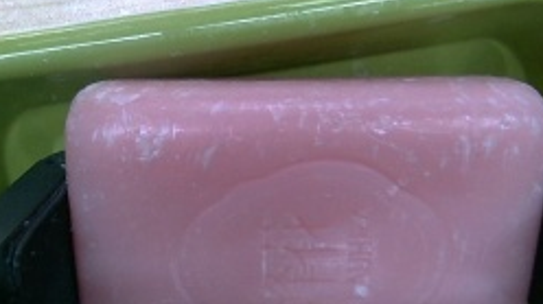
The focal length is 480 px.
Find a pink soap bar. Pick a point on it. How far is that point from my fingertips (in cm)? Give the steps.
Where the fingertips would meet: at (290, 172), depth: about 11.2 cm
Pink soap bar: at (307, 215), depth: about 7.1 cm
Forward = object depth - fingertip depth = 7.1 - 11.2 = -4.1 cm
Right of the fingertips: about -0.1 cm
Down from the fingertips: about 0.6 cm
Straight-line distance = sqrt(forward^2 + right^2 + down^2) = sqrt((-4.1)^2 + (-0.1)^2 + 0.6^2) = 4.1 cm
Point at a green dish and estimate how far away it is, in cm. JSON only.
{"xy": [520, 18], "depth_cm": 8.8}
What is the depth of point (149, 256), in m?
0.073
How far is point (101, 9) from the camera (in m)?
0.113
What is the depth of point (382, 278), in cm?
7.4
